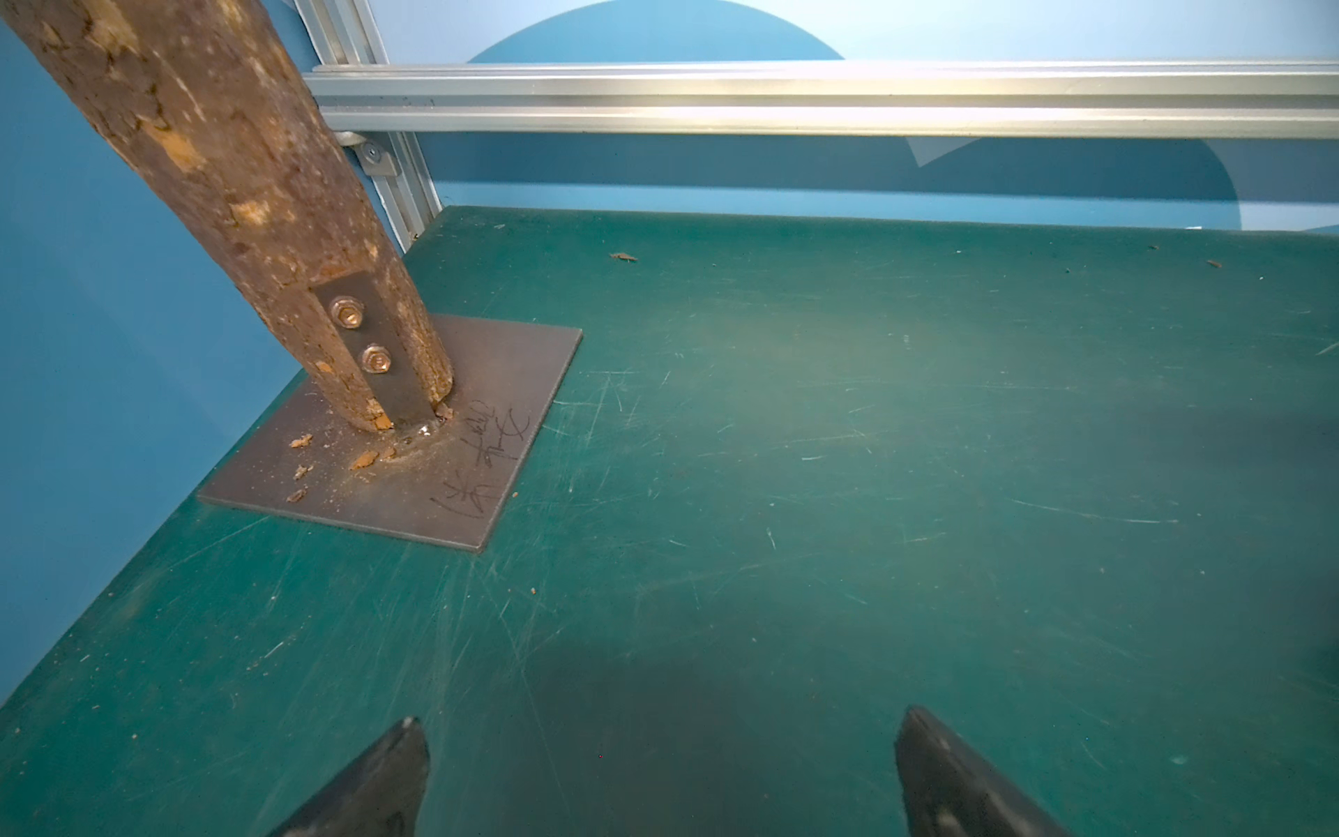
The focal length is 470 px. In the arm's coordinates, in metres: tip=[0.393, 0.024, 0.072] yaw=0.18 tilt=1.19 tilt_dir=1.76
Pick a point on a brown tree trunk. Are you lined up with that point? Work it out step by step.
Brown tree trunk: pixel (178, 74)
Spot straight below the gripper: (665, 777)
Offset right in the picture: about -0.119 m
Offset up in the picture: about 0.121 m
Picture right, in the arm's axes = (cos(yaw), sin(yaw)) = (cos(0.18), sin(0.18)) = (0.984, 0.179)
Picture up, in the arm's axes = (-sin(yaw), cos(yaw)) = (-0.179, 0.984)
Move = offset right * picture right + offset up * picture up = -0.119 * (0.984, 0.179) + 0.121 * (-0.179, 0.984) = (-0.139, 0.098) m
New position = tip + move = (0.393, 0.024) + (-0.139, 0.098) = (0.254, 0.122) m
Length of the move = sqrt((-0.139)^2 + 0.098^2) = 0.170 m
Lined up (within 0.02 m)? 0.170 >= 0.02, so no
